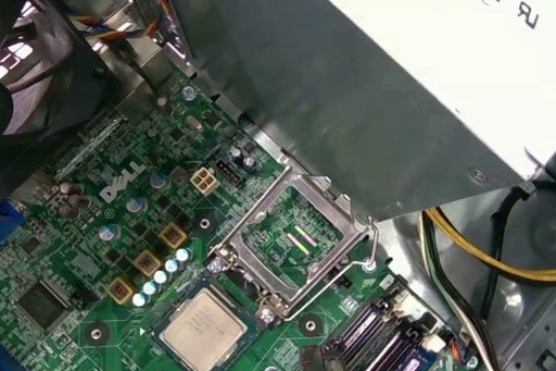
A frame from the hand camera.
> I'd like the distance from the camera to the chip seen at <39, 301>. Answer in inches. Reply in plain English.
The estimated depth of the chip seen at <39, 301> from the camera is 8.3in.
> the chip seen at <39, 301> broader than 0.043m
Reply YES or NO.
NO
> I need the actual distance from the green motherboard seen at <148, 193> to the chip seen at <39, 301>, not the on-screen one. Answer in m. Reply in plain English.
The direct distance between the green motherboard seen at <148, 193> and the chip seen at <39, 301> works out to 0.074m.
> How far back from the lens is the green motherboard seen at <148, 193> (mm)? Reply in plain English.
The green motherboard seen at <148, 193> sits 223mm from the camera.
